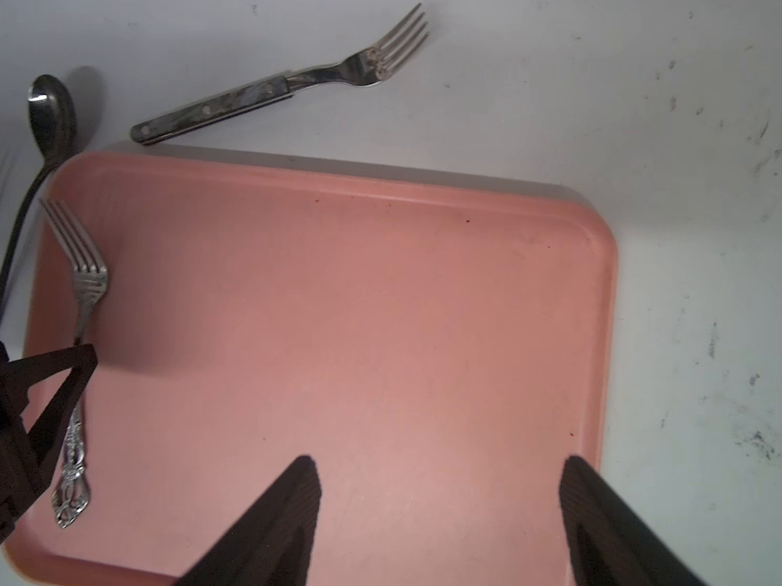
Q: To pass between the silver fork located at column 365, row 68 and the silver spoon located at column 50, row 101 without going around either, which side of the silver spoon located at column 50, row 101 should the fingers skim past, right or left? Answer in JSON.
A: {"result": "right"}
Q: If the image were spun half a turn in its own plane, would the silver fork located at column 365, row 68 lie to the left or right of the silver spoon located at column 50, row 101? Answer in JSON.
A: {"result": "left"}
